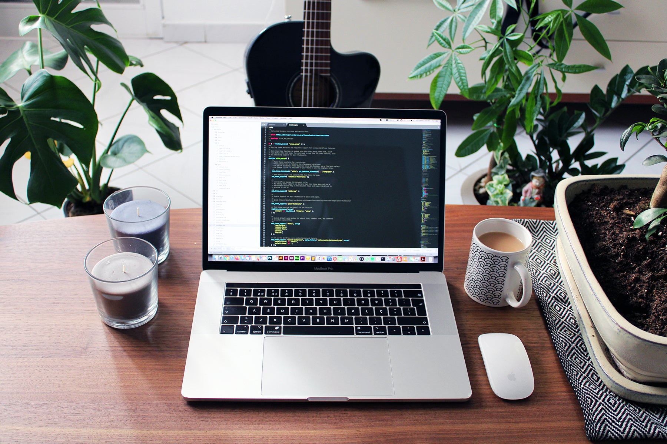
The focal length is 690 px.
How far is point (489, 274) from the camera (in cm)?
92.7
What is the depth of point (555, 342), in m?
0.905
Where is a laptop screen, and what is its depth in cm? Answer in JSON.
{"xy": [323, 189], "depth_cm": 94.8}
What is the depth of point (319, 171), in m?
0.947
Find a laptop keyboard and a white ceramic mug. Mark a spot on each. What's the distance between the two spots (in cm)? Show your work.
Laptop keyboard: pixel (324, 309), depth: about 91.9 cm
White ceramic mug: pixel (499, 265), depth: about 91.7 cm
Difference across the image: about 24.1 cm
Depth difference = 91.9 - 91.7 = 0.2 cm
Total distance = sqrt(difference across the image^2 + depth difference^2) = sqrt(24.1^2 + 0.2^2) = 24.1 cm
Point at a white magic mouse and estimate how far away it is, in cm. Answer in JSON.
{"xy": [507, 365], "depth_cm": 85.9}
